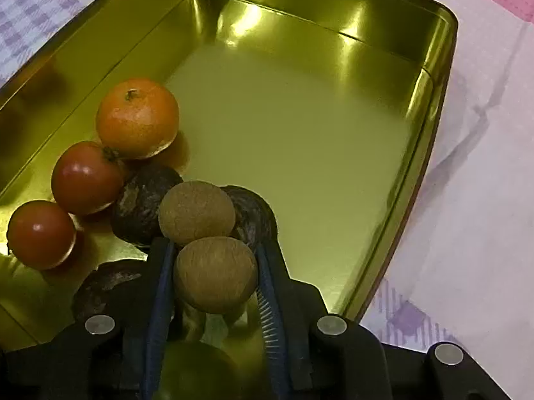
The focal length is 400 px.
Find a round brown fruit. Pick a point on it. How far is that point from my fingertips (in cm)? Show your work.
Where the fingertips would meet: at (216, 258), depth ≈ 12.9 cm
Round brown fruit: at (215, 273), depth ≈ 10.7 cm
Ahead = object depth − fingertip depth = 10.7 − 12.9 = -2.2 cm
Right of the fingertips ≈ -0.1 cm
Down from the fingertips ≈ -0.2 cm
Straight-line distance = √(ahead² + right² + down²) = √((-2.2)² + (-0.1)² + (-0.2)²) = 2.2 cm
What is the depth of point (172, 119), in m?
0.180
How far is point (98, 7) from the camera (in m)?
0.197
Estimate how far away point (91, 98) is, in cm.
22.0
